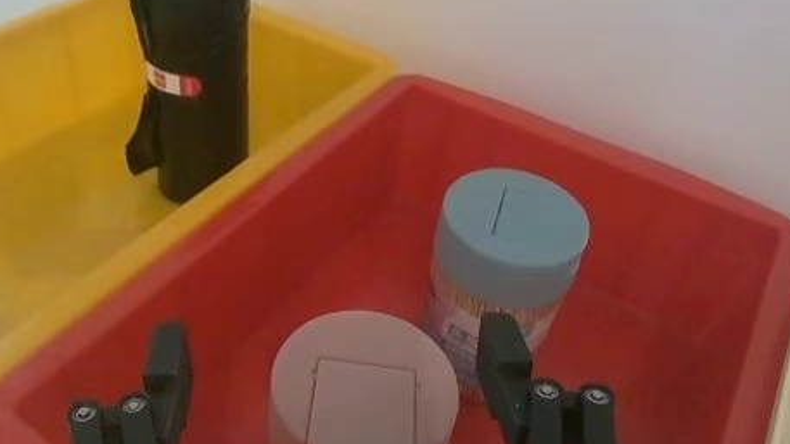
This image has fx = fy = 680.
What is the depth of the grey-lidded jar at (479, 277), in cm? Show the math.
Physical span ≈ 4.4 cm
Edge pixels: (434, 260), (557, 306)
Span in pixels = √((557 − 434)² + (306 − 260)²) = 131 px
Distance = focal length × physical span / span in pixels = 680 × 4.4 / 131 = 22.8 cm
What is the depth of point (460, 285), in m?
0.229
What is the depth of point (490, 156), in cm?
30.9
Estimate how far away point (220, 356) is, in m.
0.267
